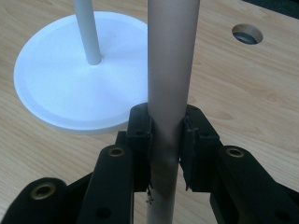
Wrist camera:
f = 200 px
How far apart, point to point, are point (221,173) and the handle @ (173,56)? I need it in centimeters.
The distance is about 4.3 centimeters.
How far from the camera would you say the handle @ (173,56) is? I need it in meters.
Estimated at 0.072 meters.
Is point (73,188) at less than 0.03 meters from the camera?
Nope.
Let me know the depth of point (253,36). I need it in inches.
14.1 inches from the camera.
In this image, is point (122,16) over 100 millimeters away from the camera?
Yep.
